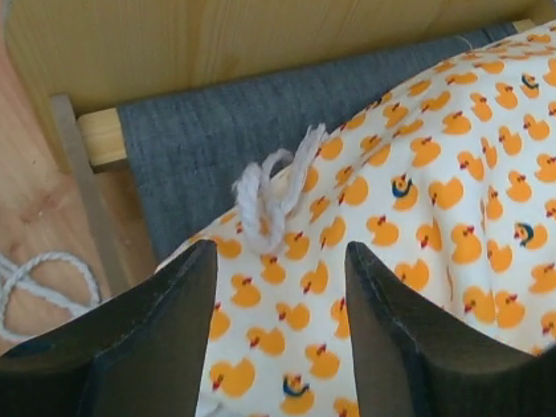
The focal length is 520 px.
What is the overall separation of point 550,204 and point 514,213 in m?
0.020

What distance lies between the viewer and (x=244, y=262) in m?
0.234

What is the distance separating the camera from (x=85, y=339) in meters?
0.080

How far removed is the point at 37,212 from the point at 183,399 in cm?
28.0

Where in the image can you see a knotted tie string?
[273, 191]

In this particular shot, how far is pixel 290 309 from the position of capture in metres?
0.230

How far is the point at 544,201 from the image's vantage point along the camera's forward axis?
0.242 meters

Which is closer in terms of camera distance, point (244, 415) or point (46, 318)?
point (244, 415)

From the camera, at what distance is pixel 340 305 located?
0.732ft

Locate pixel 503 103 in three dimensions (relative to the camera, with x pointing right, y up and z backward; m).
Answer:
(0.114, 0.053, -0.252)

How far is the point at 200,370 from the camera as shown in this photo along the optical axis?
0.129 meters

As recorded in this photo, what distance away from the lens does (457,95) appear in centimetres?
24.7

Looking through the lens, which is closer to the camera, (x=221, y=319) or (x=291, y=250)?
(x=221, y=319)

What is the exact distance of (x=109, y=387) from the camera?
0.227 ft

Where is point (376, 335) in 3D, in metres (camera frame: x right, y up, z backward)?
(0.018, -0.023, -0.092)

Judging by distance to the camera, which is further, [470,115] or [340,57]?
[340,57]

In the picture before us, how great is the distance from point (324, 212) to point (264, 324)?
2.51 inches

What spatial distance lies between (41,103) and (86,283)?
12.2 centimetres
